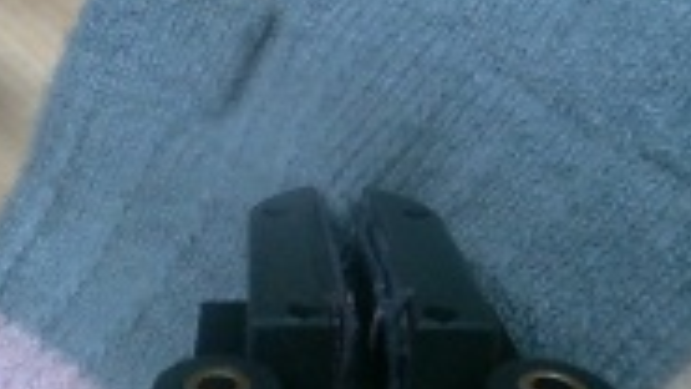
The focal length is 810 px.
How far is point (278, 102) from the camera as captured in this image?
112 mm

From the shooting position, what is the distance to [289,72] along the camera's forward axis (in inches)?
4.40

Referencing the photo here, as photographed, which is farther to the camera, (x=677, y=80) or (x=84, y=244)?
(x=84, y=244)

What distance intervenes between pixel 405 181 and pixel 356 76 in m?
0.015

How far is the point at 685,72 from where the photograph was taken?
99mm

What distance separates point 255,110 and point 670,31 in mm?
52

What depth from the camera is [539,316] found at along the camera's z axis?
4.02 inches

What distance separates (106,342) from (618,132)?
2.95 inches

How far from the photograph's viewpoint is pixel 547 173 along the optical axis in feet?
0.330

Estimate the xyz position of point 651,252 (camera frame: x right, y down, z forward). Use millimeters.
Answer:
(35, 7, 97)

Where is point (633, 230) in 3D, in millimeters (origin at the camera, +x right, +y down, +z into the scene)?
(33, 4, 97)

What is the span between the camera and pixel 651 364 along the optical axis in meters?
0.100

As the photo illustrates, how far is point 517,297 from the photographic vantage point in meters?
0.103

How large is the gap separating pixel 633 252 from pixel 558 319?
0.039ft

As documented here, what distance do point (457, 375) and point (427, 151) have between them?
0.038 m

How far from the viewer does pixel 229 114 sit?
0.114 metres

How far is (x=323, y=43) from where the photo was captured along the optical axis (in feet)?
0.363

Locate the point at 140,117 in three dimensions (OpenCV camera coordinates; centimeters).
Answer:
(-3.0, -1.1, 11.7)

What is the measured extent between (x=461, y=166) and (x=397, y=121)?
0.034ft
